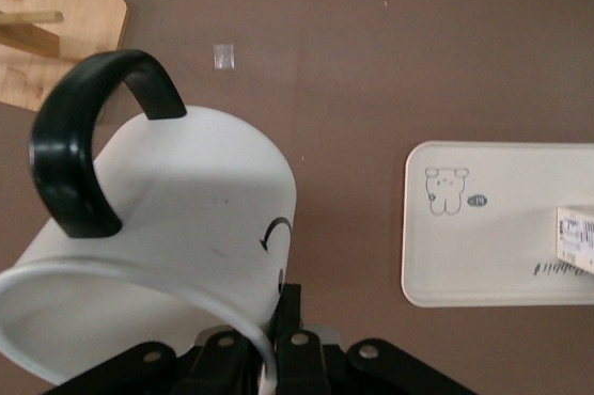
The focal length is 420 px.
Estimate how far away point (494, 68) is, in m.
0.541
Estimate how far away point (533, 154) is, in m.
0.549
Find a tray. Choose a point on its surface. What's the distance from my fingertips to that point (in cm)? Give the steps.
Where the fingertips would meet: at (274, 308), depth: about 16.4 cm
Tray: at (481, 200), depth: about 54.7 cm
Ahead = object depth - fingertip depth = 54.7 - 16.4 = 38.3 cm
Right of the fingertips: about 25.0 cm
Down from the fingertips: about 0.2 cm
Total distance = sqrt(ahead^2 + right^2 + down^2) = sqrt(38.3^2 + 25.0^2 + 0.2^2) = 45.7 cm
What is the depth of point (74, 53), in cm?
49.4
